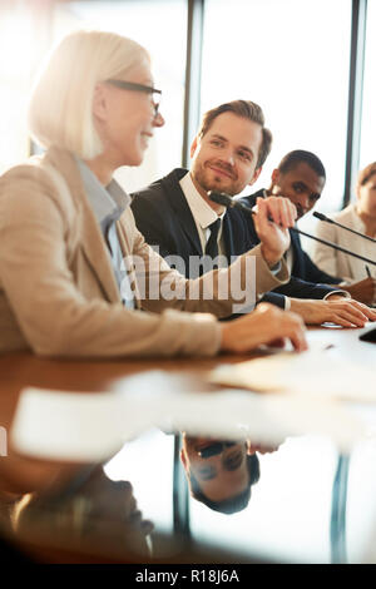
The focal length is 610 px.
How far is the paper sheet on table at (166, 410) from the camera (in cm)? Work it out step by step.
Opposite edges: (11, 425), (364, 423)
Real size ≈ 39.7 cm
Size in pixels = sqrt((364 - 11)^2 + (425 - 423)^2) = 353 px
Depth = focal length * real size / size in pixels = 610 * 39.7 / 353 = 68.6 cm
